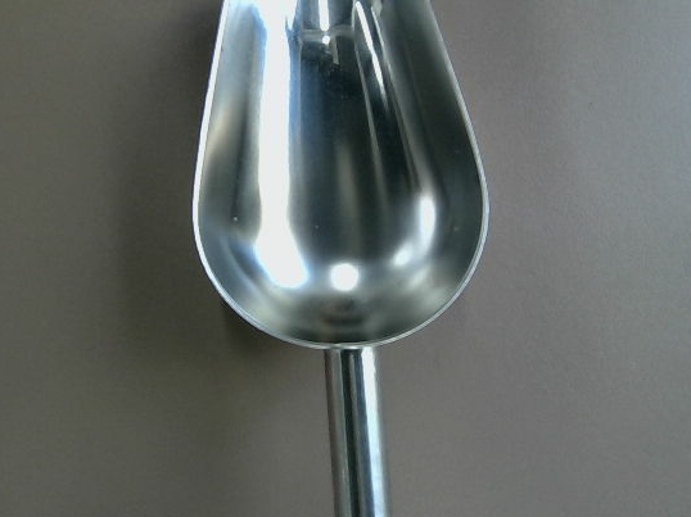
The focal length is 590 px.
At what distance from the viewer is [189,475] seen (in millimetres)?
239

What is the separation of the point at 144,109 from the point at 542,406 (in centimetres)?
20.0

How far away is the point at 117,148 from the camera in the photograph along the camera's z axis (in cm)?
23.7

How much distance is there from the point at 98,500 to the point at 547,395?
187 mm

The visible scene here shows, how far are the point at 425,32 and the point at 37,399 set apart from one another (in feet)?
0.68

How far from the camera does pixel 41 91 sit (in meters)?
0.24

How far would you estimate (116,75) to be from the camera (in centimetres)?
23.7

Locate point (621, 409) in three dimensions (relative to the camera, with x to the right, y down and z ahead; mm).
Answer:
(111, 61, 243)

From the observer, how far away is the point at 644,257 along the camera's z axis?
0.24 m

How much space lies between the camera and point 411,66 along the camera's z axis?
0.22m

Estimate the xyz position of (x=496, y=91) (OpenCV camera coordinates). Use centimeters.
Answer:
(6.1, -6.7, 24.0)

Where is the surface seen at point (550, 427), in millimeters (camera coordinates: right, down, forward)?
(83, 69, 242)

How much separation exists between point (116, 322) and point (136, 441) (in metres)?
0.05

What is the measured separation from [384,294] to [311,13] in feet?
0.37

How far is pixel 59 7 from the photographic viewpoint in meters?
0.24

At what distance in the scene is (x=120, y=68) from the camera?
0.777 ft

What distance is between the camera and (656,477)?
0.24 m

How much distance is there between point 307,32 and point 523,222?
113 millimetres
